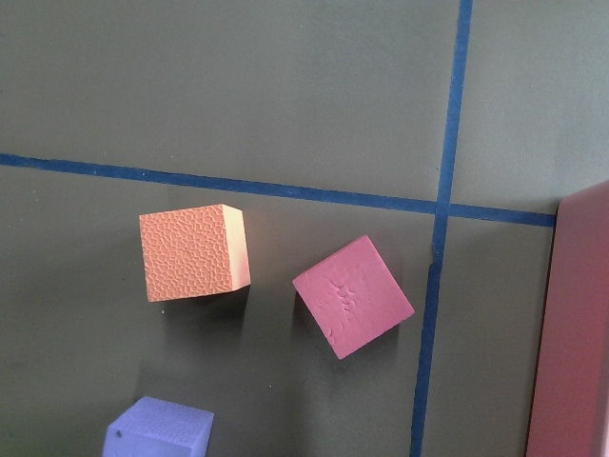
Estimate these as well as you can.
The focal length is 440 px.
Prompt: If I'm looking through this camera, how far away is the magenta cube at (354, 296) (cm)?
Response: 29 cm

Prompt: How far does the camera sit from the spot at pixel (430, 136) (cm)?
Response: 35 cm

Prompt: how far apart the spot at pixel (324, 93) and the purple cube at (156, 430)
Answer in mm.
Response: 283 mm

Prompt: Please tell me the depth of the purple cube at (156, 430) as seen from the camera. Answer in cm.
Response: 31 cm

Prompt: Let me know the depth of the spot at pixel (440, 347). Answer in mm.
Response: 346 mm

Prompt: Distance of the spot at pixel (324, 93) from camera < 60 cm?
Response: yes

